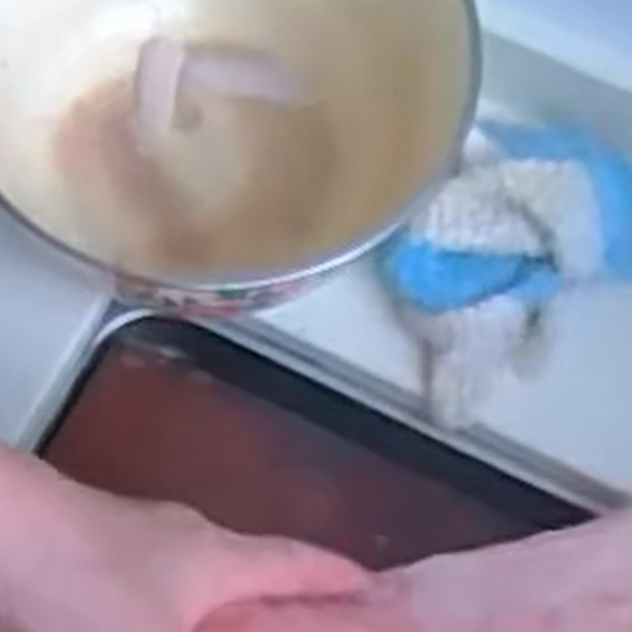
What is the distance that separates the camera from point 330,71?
0.640m

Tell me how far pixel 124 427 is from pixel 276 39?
0.177 metres

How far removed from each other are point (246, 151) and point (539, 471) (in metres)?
0.182

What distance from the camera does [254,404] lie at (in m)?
0.612

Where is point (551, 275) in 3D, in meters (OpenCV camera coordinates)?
(0.094, -0.016, 0.604)

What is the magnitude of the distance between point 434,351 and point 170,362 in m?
0.109

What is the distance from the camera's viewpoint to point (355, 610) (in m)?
0.502

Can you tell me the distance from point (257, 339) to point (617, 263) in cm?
15.0

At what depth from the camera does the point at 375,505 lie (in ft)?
1.966

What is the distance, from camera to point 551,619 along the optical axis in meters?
0.531

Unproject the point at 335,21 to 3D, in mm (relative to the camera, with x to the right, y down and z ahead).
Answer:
(8, -121, 629)

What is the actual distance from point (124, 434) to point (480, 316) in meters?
0.152

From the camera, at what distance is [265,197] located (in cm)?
62.5

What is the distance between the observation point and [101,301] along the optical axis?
604 mm

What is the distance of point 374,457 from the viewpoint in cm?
60.9

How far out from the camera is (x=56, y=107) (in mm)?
644

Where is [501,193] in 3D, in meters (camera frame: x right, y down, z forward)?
(0.073, -0.048, 0.595)

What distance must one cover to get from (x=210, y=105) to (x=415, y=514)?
0.646 feet
